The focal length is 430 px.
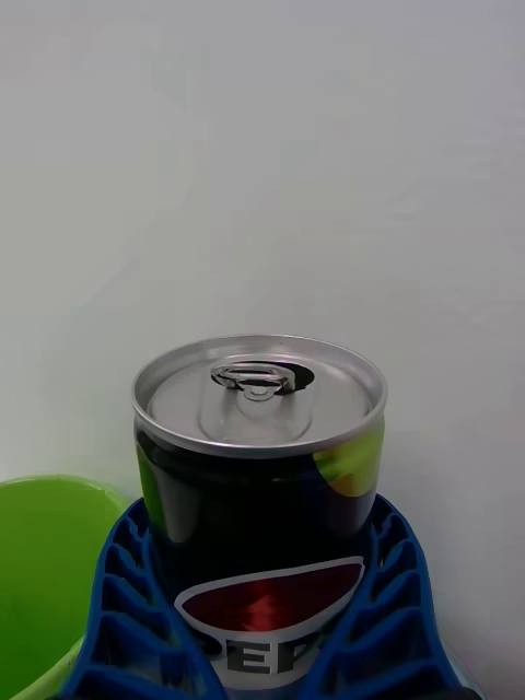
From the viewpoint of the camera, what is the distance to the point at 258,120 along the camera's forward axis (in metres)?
0.195

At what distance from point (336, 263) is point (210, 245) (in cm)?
6.5

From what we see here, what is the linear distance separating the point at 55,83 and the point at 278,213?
0.142 m

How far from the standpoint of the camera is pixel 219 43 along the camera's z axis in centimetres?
19.1

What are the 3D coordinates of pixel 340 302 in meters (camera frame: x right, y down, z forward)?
(0.039, -0.024, 0.205)

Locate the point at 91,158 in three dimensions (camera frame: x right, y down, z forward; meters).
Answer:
(-0.090, -0.106, 0.231)

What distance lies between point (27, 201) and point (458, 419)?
0.265m

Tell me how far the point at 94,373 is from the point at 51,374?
0.142ft

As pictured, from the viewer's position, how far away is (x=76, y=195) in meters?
0.241

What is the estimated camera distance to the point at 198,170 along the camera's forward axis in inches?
8.30

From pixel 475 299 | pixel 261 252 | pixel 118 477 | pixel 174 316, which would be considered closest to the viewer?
pixel 475 299

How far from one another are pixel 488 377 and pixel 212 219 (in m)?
0.150

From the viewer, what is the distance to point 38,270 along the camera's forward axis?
265 millimetres

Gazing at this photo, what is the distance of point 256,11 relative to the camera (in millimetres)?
182

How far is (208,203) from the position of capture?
214mm

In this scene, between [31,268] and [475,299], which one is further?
[31,268]

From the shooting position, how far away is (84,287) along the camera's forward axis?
0.257 m

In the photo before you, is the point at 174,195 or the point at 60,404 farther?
the point at 60,404

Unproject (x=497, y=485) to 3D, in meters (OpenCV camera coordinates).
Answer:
(0.112, 0.062, 0.199)

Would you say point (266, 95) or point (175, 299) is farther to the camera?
point (175, 299)

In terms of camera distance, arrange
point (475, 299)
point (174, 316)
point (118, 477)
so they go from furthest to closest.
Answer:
point (118, 477) → point (174, 316) → point (475, 299)

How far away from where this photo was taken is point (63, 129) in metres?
0.232

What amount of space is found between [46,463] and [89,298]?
6.19 inches
